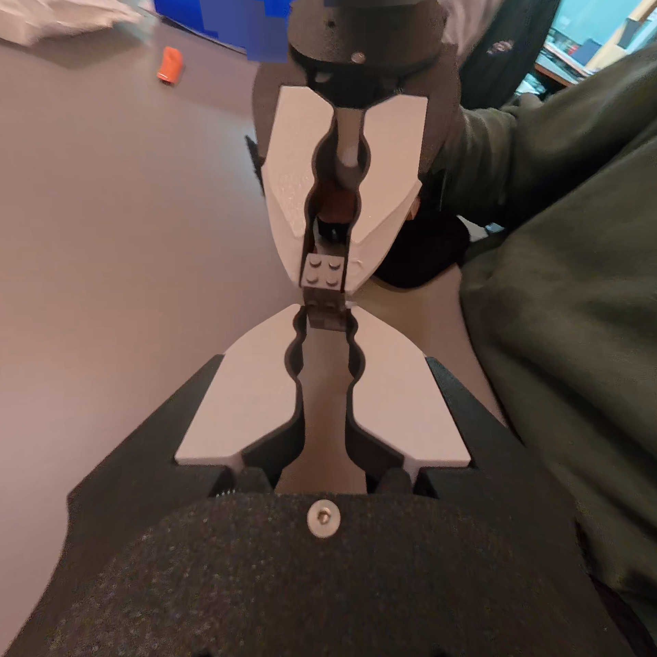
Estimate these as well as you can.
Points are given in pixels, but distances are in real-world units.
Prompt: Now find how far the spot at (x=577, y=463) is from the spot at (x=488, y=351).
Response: That's roughly 9.8 centimeters.

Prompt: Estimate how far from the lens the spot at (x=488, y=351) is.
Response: Its depth is about 25.2 centimeters.

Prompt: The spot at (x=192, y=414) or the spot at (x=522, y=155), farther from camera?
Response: Probably the spot at (x=522, y=155).

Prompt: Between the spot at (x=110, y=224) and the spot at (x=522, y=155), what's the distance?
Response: Close to 39.2 centimeters.

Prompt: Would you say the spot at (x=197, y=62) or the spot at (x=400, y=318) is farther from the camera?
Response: the spot at (x=197, y=62)

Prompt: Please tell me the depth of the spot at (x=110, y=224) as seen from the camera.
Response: Maybe 20.8 centimeters.

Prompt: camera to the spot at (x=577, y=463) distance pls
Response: Roughly 18.9 centimeters.

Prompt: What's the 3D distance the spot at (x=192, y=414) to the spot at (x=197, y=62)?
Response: Looks like 52.3 centimeters.

